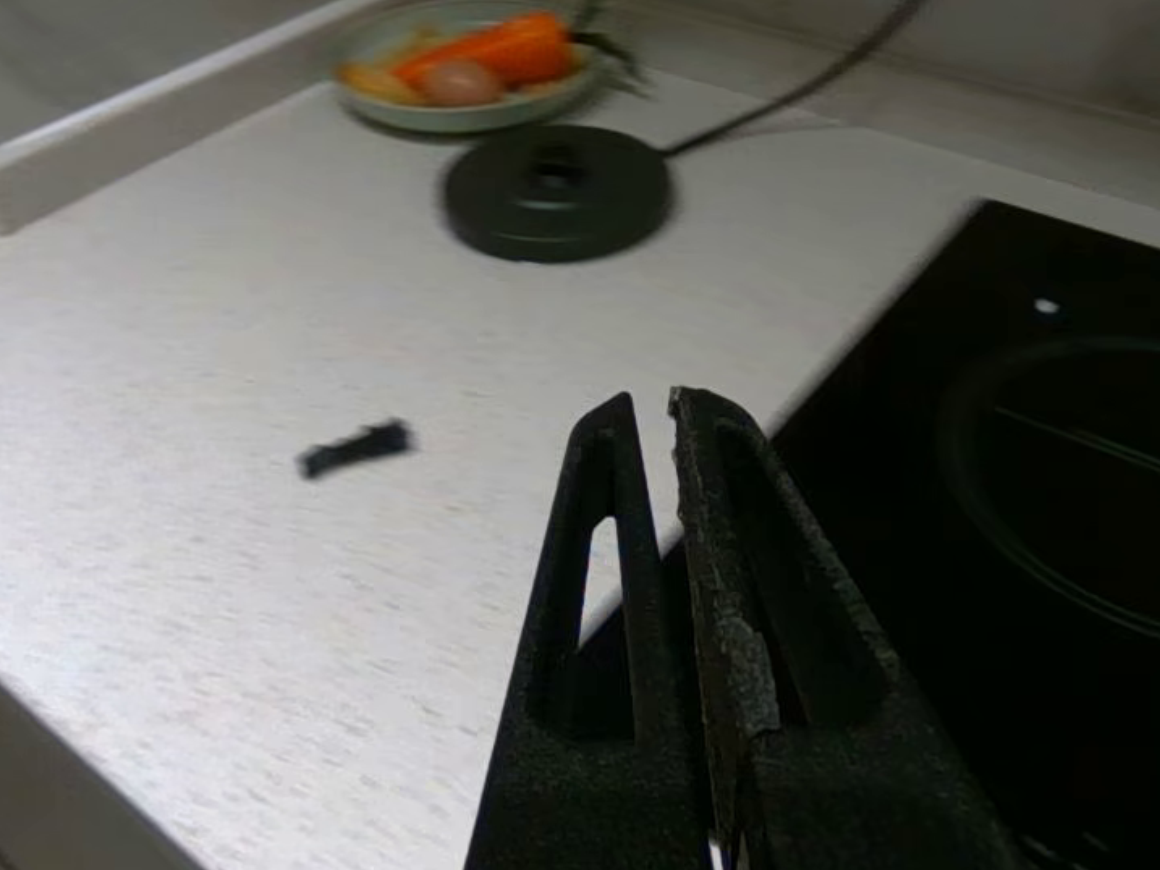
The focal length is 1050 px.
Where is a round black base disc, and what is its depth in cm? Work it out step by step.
Pixel: (562, 188)
Endpoints: (442, 194), (673, 194)
Apparent size = 673 - 442 = 231 px
Physical size ≈ 13.7 cm
Depth = focal length × physical size / apparent size = 1050 × 13.7 / 231 = 62.3 cm
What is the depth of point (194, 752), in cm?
36.7
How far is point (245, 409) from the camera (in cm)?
50.1
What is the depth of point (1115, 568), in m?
0.409
